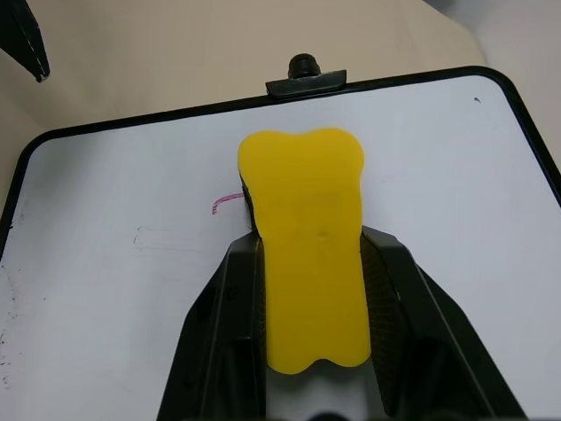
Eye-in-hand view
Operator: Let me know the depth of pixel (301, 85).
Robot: About 133 millimetres
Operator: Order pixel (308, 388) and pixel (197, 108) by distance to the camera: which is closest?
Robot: Pixel (308, 388)
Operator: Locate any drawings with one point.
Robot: (226, 198)
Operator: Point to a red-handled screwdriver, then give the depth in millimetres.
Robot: I can't spot any red-handled screwdriver.
